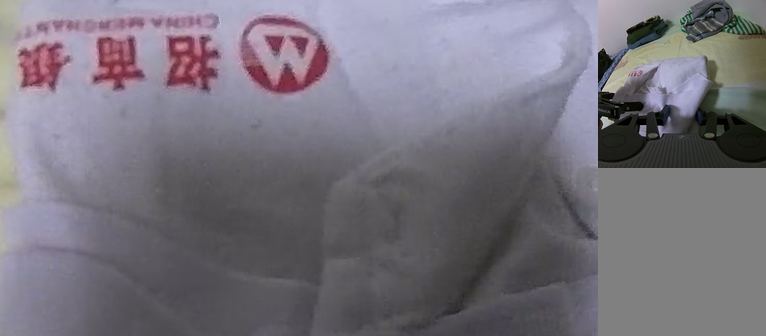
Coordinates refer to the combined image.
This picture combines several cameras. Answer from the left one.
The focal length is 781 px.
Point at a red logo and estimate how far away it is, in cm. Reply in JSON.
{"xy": [287, 56], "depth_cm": 16.5}
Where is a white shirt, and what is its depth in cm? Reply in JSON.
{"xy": [437, 72], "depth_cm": 16.7}
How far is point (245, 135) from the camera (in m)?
0.156
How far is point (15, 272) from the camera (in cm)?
12.2
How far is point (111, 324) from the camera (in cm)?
12.4
